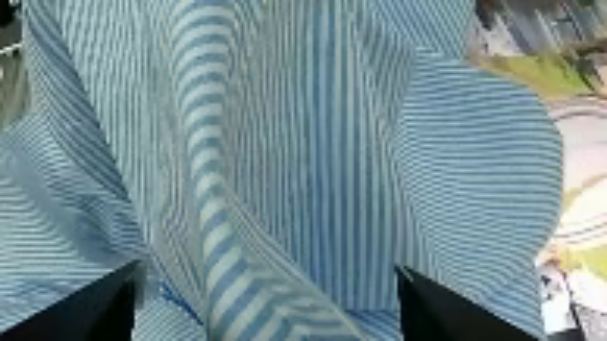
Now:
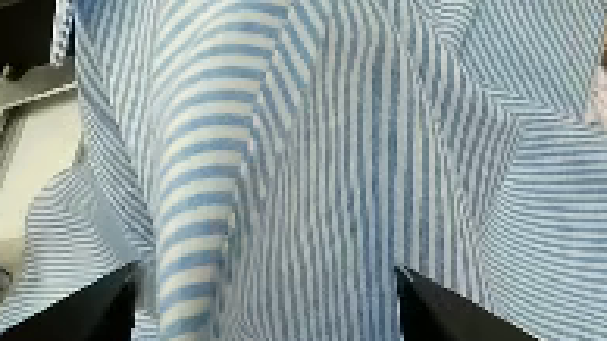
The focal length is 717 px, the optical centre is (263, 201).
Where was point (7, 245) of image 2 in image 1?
out of view
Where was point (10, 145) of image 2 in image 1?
out of view
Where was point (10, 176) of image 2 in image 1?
out of view
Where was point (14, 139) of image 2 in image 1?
out of view
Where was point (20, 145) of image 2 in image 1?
out of view
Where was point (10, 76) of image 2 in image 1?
out of view
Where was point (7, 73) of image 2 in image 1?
out of view
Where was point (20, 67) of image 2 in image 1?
out of view
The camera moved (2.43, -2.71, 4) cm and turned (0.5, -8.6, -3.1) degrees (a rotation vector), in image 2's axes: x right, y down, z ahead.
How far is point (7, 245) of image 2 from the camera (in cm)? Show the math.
Same point in image 1: out of view, so can't triangulate
Depth ≈ 58.6 cm
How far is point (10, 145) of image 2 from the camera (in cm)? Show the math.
Same point in image 1: out of view, so can't triangulate
Depth ≈ 67.8 cm
